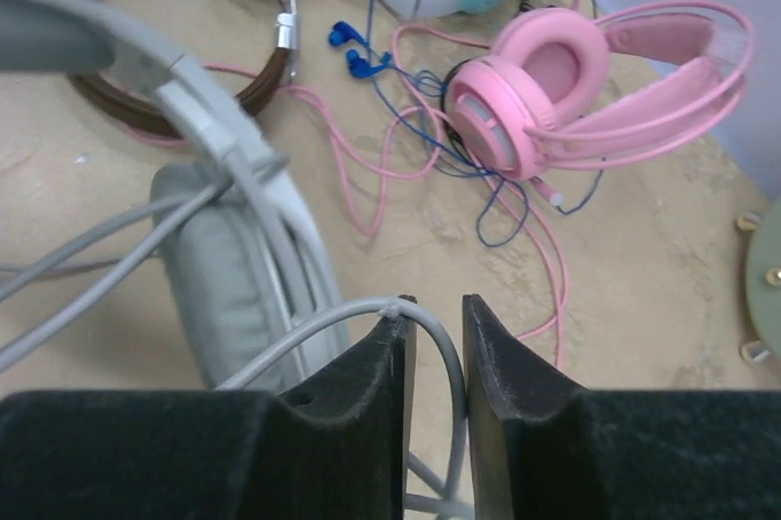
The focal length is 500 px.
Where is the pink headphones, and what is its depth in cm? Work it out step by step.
Location: (525, 91)
Edges: (451, 106), (747, 64)
Size in pixels = sqrt((747 - 451)^2 + (106 - 64)^2) = 299 px
Real size: about 20.0 cm
Distance from the camera = focal length * real size / size in pixels = 500 * 20.0 / 299 = 33.4 cm
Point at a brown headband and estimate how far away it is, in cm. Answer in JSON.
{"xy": [136, 112], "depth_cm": 30.4}
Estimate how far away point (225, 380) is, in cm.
15.3
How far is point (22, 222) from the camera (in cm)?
29.3
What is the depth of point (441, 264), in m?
0.414
